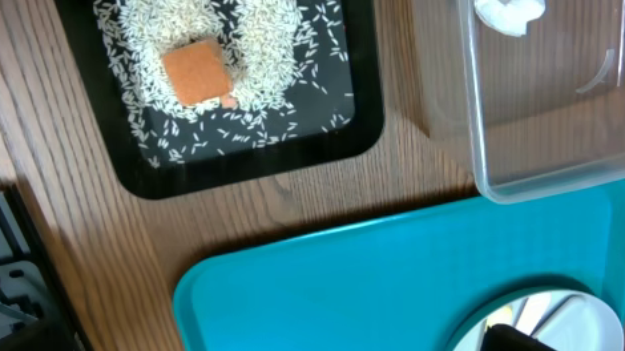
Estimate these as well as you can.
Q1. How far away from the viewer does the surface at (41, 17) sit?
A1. The depth is 0.276m.

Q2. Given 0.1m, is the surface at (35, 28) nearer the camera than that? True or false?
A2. False.

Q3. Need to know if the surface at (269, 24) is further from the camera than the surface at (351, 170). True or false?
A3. False.

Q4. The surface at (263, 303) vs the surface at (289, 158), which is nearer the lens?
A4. The surface at (289, 158), by the look of it.

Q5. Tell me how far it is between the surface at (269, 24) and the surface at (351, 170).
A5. Straight line: 0.130m.

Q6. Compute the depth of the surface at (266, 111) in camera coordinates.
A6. That's 0.321m.

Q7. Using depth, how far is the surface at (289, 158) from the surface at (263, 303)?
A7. approx 0.139m

